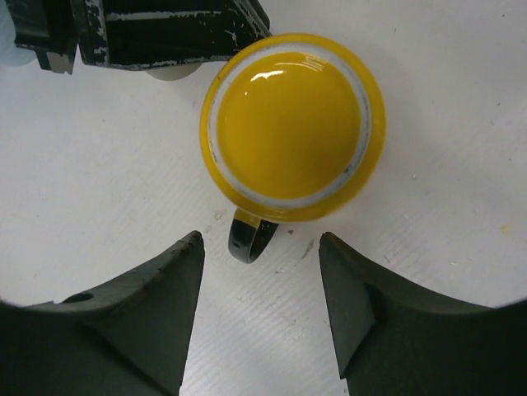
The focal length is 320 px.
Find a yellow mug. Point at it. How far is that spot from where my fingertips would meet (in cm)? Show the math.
Where the fingertips would meet: at (261, 238), depth: about 14.9 cm
Yellow mug: at (293, 123), depth: about 13.8 cm
Forward = object depth - fingertip depth = 13.8 - 14.9 = -1.1 cm
Right of the fingertips: about 1.4 cm
Down from the fingertips: about -5.1 cm
Straight-line distance = sqrt(forward^2 + right^2 + down^2) = sqrt((-1.1)^2 + 1.4^2 + (-5.1)^2) = 5.4 cm
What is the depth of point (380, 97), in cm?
12.9
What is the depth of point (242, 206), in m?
0.144
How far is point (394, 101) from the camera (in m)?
0.204
